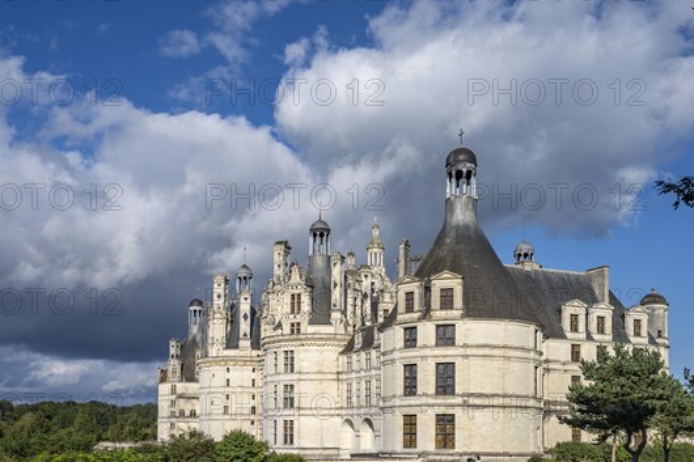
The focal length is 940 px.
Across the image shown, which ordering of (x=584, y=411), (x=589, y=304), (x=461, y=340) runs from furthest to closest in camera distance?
1. (x=589, y=304)
2. (x=461, y=340)
3. (x=584, y=411)

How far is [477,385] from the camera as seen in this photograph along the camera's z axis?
61.7 m

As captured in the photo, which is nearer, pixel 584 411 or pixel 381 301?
pixel 584 411

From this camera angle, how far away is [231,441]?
191 feet

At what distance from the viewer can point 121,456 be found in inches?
1873

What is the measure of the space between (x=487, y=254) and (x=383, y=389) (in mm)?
12073

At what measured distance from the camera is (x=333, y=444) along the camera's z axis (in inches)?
3074

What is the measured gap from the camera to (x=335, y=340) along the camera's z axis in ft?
259

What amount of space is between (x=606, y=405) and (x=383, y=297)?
39717 mm

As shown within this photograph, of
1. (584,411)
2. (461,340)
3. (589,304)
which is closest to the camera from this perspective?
(584,411)

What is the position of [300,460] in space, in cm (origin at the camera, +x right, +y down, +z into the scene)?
(-293, 1444, 5934)

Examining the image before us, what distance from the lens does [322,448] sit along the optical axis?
7788 cm

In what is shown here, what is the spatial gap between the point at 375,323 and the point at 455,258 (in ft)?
45.1

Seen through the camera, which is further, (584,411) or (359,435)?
(359,435)

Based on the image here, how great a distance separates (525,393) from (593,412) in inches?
949

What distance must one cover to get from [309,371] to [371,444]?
27.1 feet

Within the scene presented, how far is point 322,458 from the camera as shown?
7600 centimetres

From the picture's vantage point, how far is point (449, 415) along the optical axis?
62168mm

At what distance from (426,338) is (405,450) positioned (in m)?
7.64

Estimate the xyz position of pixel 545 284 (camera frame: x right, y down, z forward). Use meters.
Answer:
(15.29, 4.14, 72.90)

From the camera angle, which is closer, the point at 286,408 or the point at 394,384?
the point at 394,384

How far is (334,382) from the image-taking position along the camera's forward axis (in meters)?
79.0

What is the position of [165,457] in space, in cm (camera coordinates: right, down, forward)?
(-1126, 1407, 5835)
